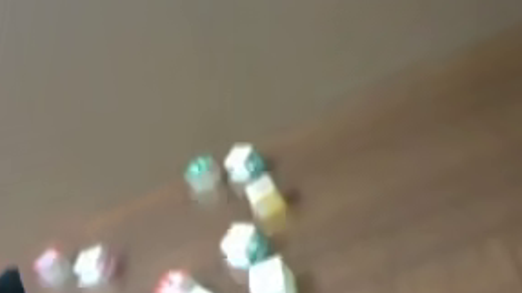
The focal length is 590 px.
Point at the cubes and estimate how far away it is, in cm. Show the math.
Position in the image: (246, 253)
Endpoints: (224, 255), (262, 233)
Apparent span = sqrt((262 - 224)^2 + (255 - 233)^2) = 44 px
Physical span ≈ 4.1 cm
Distance = focal length * physical span / apparent span = 590 * 4.1 / 44 = 55.0 cm
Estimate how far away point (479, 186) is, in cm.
52.0
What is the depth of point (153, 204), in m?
0.734
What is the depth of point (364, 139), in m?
0.650
